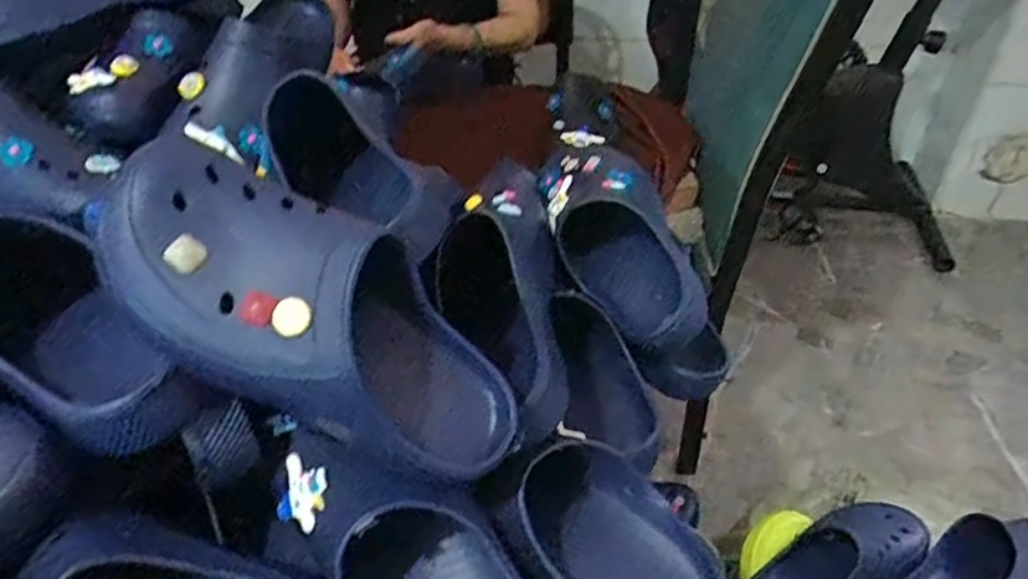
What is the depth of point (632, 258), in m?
0.632
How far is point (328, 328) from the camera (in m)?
0.371
